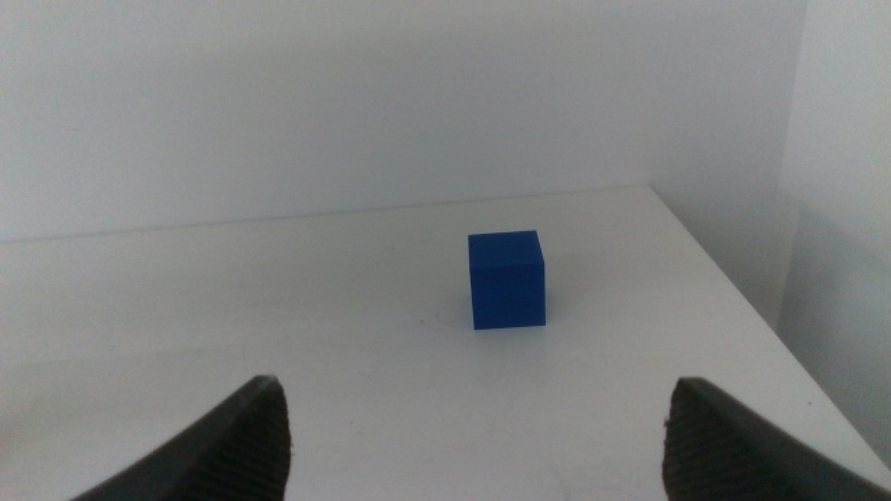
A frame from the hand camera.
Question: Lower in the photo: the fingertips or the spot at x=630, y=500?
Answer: In the photo, the spot at x=630, y=500 appears lower than the fingertips.

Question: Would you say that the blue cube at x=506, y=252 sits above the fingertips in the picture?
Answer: Yes.

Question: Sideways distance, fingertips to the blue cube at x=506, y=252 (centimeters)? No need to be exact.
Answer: My estimate is 3 cm to the right.

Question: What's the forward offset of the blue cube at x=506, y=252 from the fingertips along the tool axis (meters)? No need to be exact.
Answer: Estimated 0.32 m.

